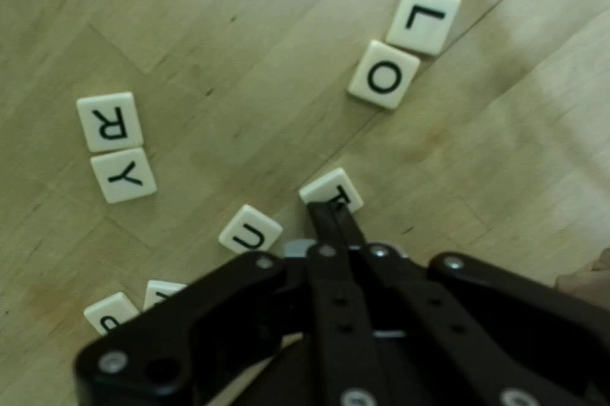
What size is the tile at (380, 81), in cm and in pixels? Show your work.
True span ≈ 1.9 cm
Edge pixels: (372, 102), (395, 49)
Span in the image = √((395 − 372)² + (102 − 49)²) = 58 px
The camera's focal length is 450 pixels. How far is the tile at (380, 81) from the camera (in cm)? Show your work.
Distance from the camera = focal length × true span ÷ span in the image = 450 × 1.9 ÷ 58 = 14.7 cm
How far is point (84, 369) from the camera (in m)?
0.083
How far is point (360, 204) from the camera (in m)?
0.175
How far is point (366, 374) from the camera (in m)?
0.074
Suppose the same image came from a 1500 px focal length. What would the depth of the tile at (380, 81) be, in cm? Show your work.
Distance from the camera = focal length × true span ÷ span in the image = 1500 × 1.9 ÷ 58 = 49.1 cm
